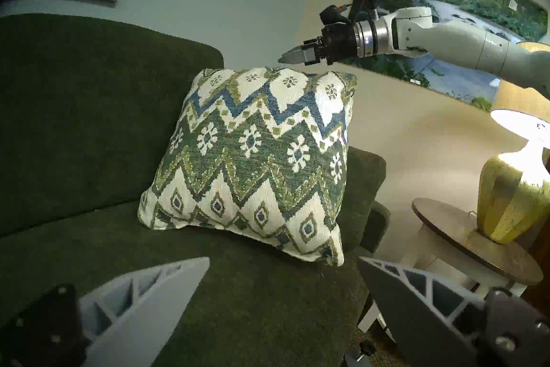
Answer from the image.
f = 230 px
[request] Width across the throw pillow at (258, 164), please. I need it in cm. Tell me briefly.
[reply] Measured across, the throw pillow at (258, 164) comes to 36.3 cm.
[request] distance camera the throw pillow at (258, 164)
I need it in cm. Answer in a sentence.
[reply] In camera coordinates, the throw pillow at (258, 164) has a depth of 39.7 cm.
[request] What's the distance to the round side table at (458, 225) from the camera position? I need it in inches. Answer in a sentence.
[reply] The z-distance from the camera to the round side table at (458, 225) is 33.6 in.
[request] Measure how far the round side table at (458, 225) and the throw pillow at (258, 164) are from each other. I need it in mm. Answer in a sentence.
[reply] The real-world distance between the round side table at (458, 225) and the throw pillow at (258, 164) is approximately 881 mm.
